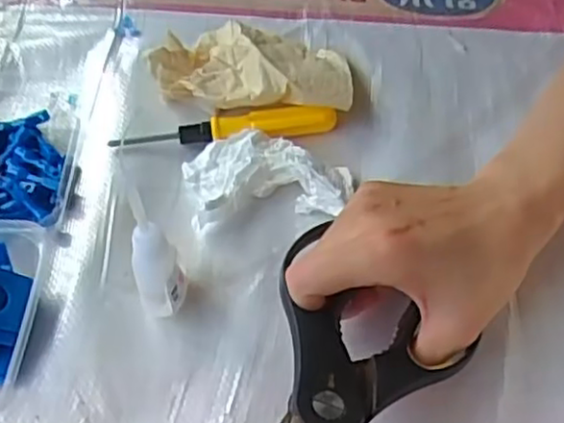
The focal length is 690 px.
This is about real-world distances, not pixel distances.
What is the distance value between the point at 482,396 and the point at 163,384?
0.167 metres

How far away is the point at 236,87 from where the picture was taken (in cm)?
45.6

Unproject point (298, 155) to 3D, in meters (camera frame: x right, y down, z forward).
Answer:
(0.010, -0.034, 0.423)

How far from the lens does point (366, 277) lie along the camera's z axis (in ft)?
1.056

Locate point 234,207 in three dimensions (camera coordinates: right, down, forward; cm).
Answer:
(-2.8, -0.3, 41.5)

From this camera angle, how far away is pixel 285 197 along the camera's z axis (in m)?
0.424

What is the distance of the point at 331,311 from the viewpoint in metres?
0.341

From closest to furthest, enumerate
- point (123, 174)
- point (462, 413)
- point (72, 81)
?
point (462, 413), point (123, 174), point (72, 81)

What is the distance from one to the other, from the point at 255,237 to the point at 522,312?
0.521 feet

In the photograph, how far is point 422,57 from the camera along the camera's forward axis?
50.1 centimetres

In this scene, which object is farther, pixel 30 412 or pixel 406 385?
pixel 30 412

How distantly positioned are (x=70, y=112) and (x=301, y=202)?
179 millimetres

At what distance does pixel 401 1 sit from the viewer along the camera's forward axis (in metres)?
0.547

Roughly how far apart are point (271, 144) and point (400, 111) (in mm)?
95

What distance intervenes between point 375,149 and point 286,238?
0.313 feet

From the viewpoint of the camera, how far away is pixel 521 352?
1.230ft

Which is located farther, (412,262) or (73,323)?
(73,323)

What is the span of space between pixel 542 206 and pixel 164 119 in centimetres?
24.3

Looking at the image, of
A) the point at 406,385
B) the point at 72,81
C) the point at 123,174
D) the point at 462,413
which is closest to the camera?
the point at 406,385

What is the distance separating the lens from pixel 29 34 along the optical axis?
1.729ft

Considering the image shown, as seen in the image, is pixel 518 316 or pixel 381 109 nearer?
pixel 518 316

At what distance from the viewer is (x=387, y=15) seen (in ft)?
1.764

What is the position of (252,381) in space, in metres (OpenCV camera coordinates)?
(-0.016, 0.088, 0.360)
